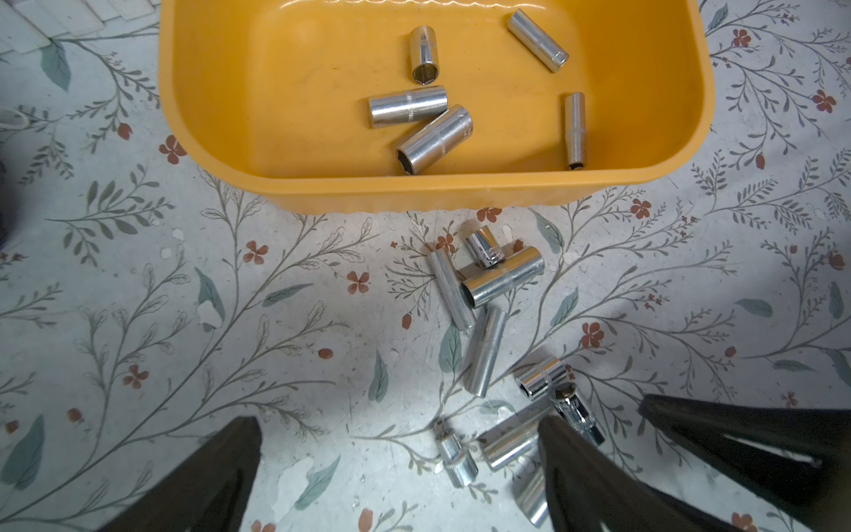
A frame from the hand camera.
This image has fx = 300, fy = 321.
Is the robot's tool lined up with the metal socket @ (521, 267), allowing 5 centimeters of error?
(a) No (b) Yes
a
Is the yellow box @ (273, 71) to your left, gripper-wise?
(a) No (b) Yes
b
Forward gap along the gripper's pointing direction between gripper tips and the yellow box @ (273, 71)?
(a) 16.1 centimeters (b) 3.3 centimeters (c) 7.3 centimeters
a
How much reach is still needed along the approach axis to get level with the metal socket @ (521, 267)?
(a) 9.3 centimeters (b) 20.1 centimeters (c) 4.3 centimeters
a
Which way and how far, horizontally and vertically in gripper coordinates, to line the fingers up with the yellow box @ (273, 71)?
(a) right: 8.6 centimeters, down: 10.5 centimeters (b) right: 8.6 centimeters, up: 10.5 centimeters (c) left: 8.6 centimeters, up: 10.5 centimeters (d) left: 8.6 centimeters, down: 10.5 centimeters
c
